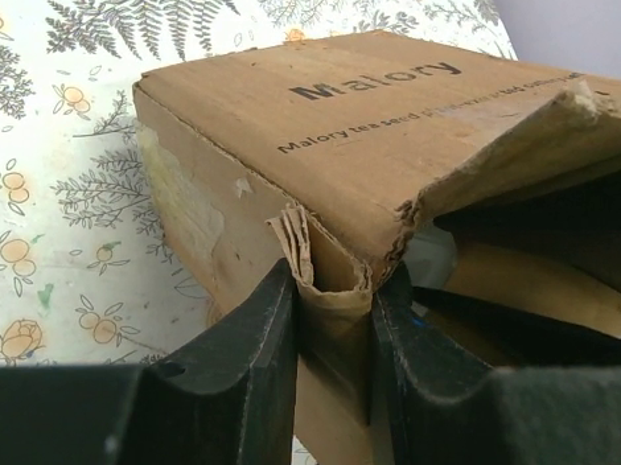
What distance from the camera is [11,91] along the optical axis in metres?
0.282

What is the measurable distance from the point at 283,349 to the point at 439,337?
0.032m

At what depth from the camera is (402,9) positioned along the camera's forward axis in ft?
1.643

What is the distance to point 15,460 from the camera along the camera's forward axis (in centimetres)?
3.2

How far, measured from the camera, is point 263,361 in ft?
0.276

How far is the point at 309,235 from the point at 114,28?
25.8cm

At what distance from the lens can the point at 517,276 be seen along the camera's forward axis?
0.176 metres

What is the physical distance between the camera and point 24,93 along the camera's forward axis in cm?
28.5

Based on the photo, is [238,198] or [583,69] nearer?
[238,198]

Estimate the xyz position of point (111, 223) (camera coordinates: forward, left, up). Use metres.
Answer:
(0.298, 0.112, 0.005)

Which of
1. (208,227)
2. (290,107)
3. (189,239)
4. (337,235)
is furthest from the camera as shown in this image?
(189,239)

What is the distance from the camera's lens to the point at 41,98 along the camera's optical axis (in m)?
0.290

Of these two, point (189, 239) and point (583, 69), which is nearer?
point (189, 239)

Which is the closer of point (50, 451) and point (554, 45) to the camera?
point (50, 451)

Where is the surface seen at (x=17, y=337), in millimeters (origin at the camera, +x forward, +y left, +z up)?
(261, 143, -51)

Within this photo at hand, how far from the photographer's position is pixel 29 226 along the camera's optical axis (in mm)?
274

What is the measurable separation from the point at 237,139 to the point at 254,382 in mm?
113

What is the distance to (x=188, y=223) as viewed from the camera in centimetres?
24.0

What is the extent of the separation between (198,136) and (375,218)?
9.5 centimetres

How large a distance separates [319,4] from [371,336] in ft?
1.260

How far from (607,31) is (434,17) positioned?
224 millimetres

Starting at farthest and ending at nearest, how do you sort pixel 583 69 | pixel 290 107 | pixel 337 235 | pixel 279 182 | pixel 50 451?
pixel 583 69 → pixel 290 107 → pixel 279 182 → pixel 337 235 → pixel 50 451

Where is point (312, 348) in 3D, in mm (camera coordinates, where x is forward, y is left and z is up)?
(133, -1, -29)
